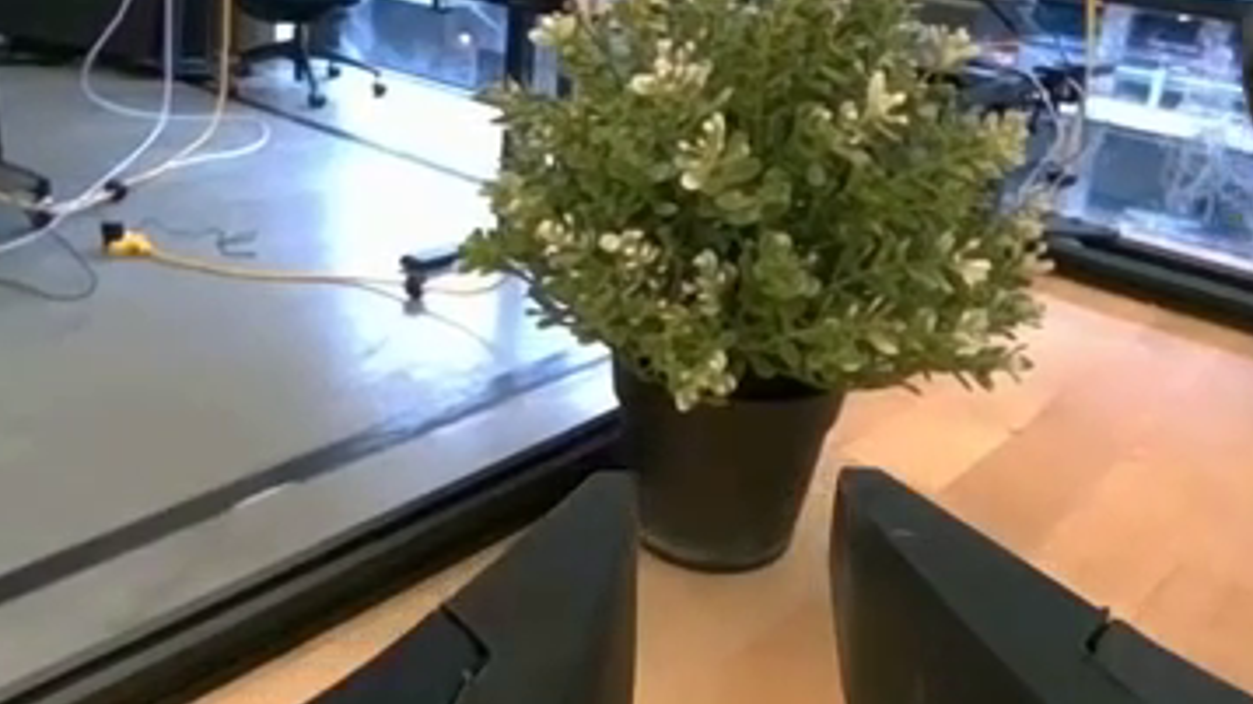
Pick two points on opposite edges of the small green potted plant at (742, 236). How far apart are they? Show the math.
Physical span ≈ 13.2 cm
Edges: (584, 337), (953, 102)
Span in the image = √((953 − 584)² + (337 − 102)²) = 437 px
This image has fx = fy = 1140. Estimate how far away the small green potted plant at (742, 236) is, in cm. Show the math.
Depth = focal length × physical span / span in the image = 1140 × 13.2 / 437 = 34.4 cm
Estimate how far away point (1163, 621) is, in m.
0.409
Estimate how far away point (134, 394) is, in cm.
220.7
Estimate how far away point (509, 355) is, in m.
2.502
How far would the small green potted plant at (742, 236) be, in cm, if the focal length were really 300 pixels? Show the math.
Depth = focal length × physical span / span in the image = 300 × 13.2 / 437 = 9.1 cm
